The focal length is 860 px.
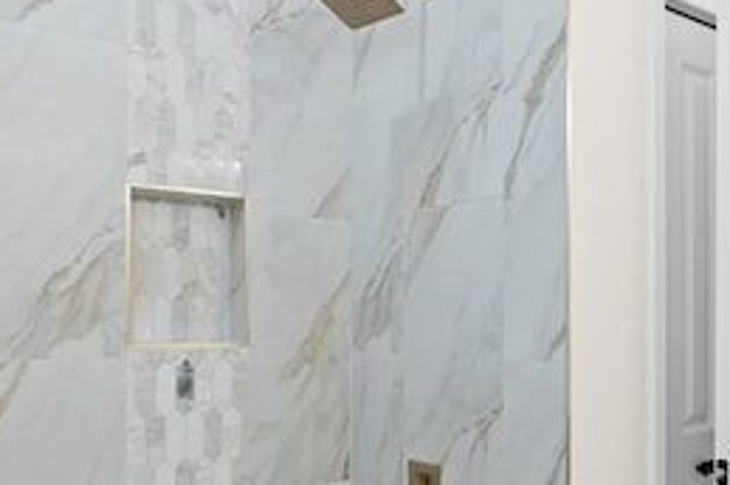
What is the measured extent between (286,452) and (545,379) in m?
0.83

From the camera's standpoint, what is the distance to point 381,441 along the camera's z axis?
2338 mm

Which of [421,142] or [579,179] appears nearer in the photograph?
[579,179]

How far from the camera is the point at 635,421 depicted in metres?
1.94

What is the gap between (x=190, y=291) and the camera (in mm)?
2252

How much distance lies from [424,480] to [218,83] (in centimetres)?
117

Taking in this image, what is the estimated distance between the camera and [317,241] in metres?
2.44

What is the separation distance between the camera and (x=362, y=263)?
2.45 meters

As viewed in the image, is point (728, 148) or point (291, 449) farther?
point (291, 449)

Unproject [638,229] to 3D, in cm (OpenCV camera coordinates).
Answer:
(65, -3, 199)

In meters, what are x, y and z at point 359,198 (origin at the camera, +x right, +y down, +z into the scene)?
(-0.01, -0.12, 2.48)

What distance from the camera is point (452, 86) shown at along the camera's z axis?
2.19 meters

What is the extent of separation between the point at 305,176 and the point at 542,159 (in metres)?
0.77

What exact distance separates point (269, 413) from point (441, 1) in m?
1.17

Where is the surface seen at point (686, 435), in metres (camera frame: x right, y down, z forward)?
(0.83, 0.50, 2.12)

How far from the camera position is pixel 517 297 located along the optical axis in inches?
76.7

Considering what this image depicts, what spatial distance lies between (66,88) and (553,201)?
1.15m

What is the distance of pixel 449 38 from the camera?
7.25ft

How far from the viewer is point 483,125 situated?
6.84 ft

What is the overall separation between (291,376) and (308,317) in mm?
173

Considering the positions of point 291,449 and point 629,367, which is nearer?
point 629,367
